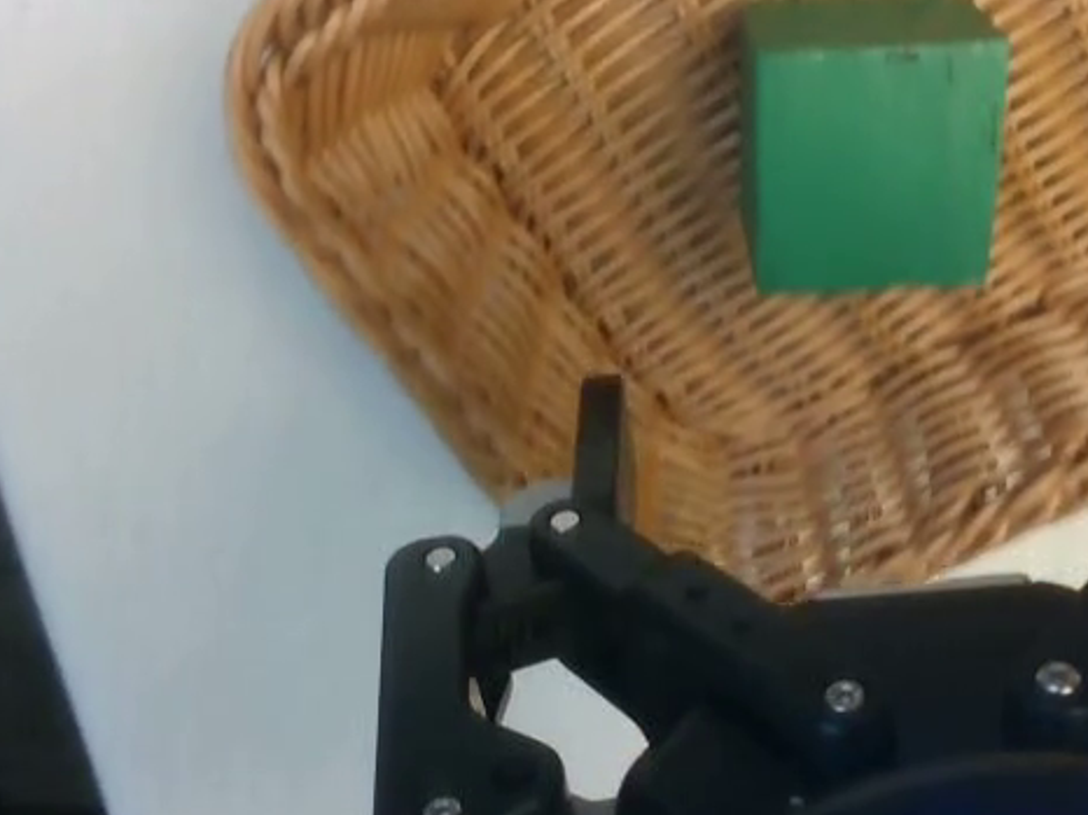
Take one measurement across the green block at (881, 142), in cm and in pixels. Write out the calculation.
True span ≈ 5.1 cm
Opposite edges: (743, 142), (1000, 142)
Apparent span = 1000 - 743 = 257 px
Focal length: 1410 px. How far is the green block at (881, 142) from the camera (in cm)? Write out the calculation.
Distance = focal length × true span / apparent span = 1410 × 5.1 / 257 = 28.0 cm
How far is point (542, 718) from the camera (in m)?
0.46
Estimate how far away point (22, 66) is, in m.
0.34
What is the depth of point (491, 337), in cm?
33.2
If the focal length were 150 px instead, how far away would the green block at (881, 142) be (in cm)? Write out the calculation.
Distance = focal length × true span / apparent span = 150 × 5.1 / 257 = 3.0 cm
